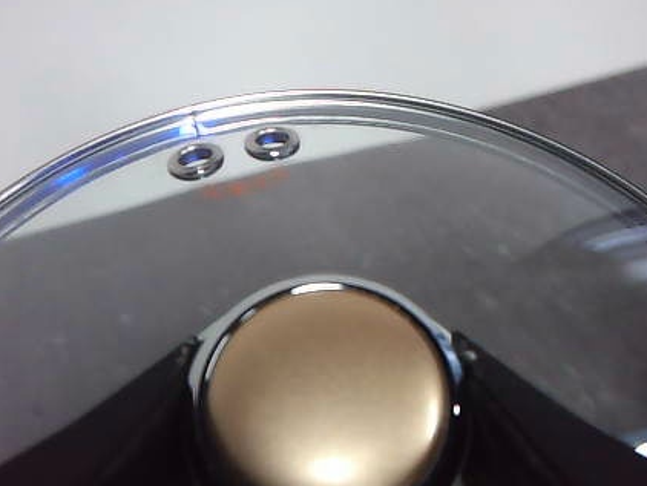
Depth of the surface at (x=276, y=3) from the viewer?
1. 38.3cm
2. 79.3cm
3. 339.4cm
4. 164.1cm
2

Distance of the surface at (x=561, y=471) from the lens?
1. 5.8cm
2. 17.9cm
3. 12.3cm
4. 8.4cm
4

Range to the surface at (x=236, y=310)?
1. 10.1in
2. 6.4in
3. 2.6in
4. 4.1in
4

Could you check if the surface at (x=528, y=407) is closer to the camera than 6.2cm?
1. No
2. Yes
1

